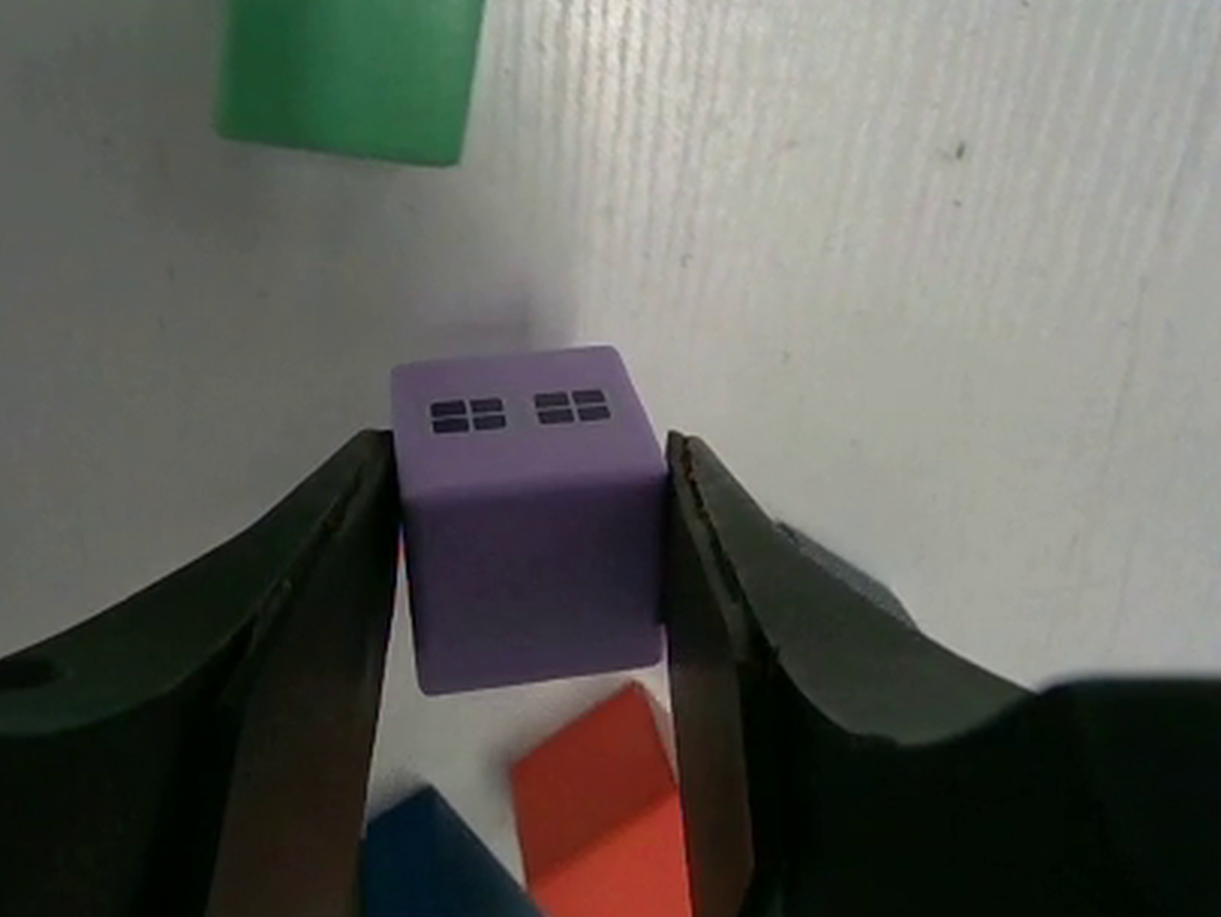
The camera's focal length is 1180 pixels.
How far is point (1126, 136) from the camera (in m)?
0.190
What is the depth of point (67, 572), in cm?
18.5
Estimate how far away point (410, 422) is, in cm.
13.8
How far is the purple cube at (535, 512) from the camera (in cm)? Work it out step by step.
Real span ~ 3.9 cm
Opposite edges: (521, 356), (551, 676)
Span in the image = sqrt((551 - 521)**2 + (676 - 356)**2) = 321 px
Depth = focal length * real span / span in the image = 1180 * 3.9 / 321 = 14.3 cm
